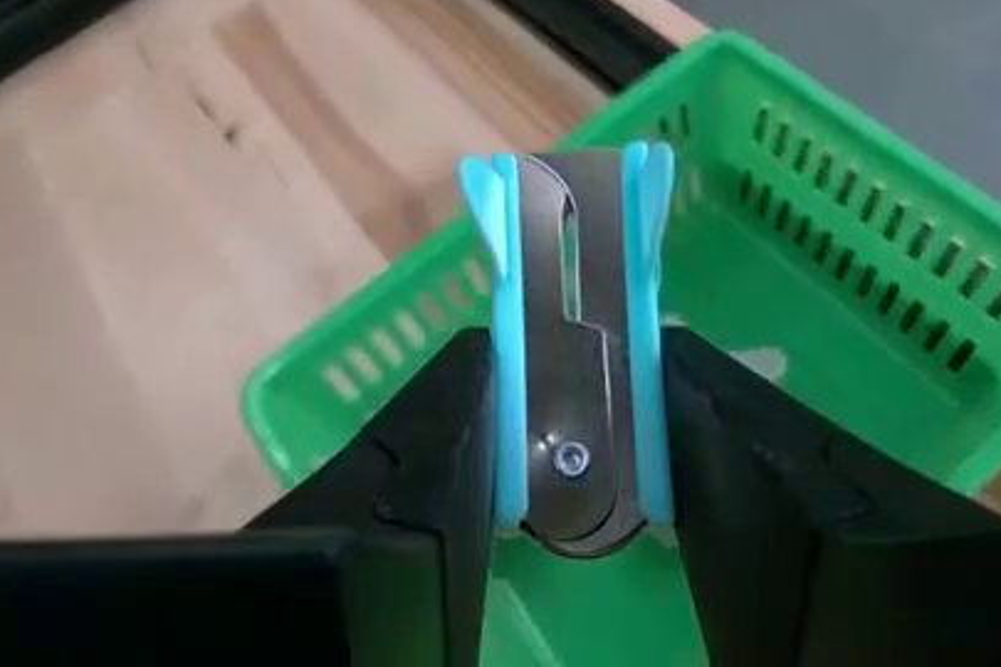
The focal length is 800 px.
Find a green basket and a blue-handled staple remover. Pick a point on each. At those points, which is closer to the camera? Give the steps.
Green basket: pixel (945, 322), depth ≈ 19.6 cm
Blue-handled staple remover: pixel (567, 208), depth ≈ 10.9 cm
Depths: 10.9 < 19.6
Closer: blue-handled staple remover
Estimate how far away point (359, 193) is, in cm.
28.3
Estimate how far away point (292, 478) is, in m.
0.17
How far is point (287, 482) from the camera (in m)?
0.17
